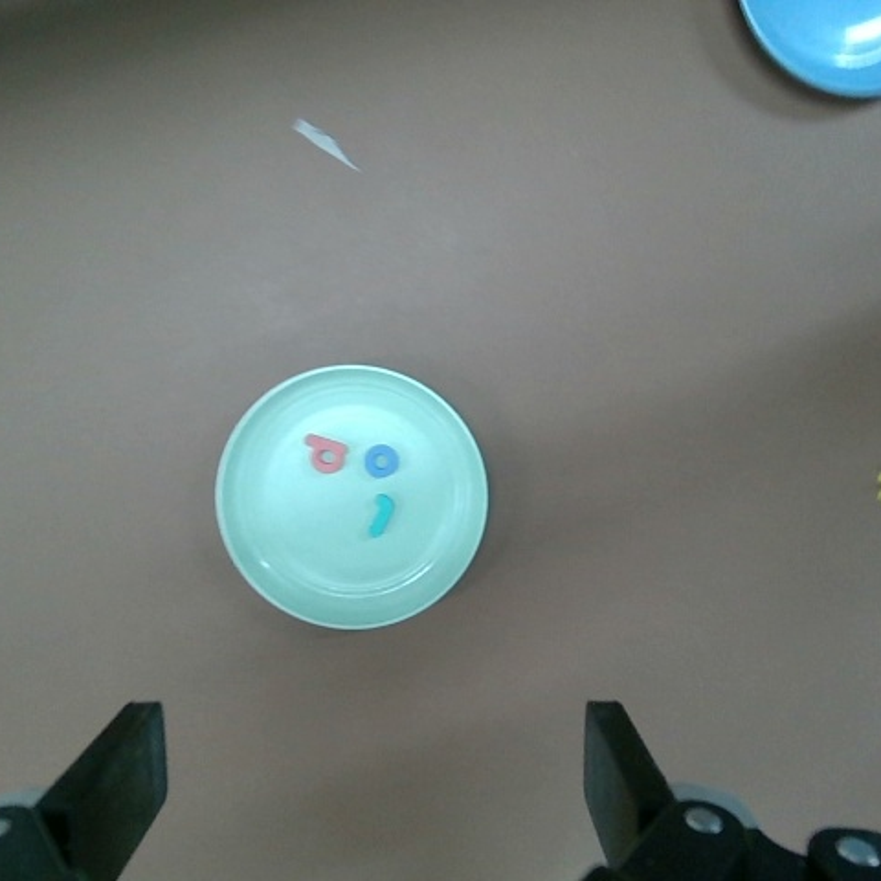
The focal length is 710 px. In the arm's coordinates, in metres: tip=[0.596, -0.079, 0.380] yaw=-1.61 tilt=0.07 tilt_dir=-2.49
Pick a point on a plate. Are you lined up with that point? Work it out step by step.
Plate: pixel (353, 496)
Spot straight below the gripper: (387, 462)
Offset right in the picture ≈ -0.027 m
Offset up in the picture ≈ -0.025 m
Picture right, in the arm's axes = (cos(yaw), sin(yaw)) = (cos(-1.61), sin(-1.61)) = (-0.039, -0.999)
Picture up, in the arm's axes = (-sin(yaw), cos(yaw)) = (0.999, -0.039)
Move = offset right × picture right + offset up × picture up = -0.027 × (-0.039, -0.999) + (-0.025) × (0.999, -0.039) = (-0.024, 0.028) m
New position = tip + move = (0.596, -0.079) + (-0.024, 0.028) = (0.572, -0.051) m
Distance to move = √((-0.024)² + 0.028²) = 0.037 m
Lined up (within 0.02 m)? 0.037 ≥ 0.02, so no
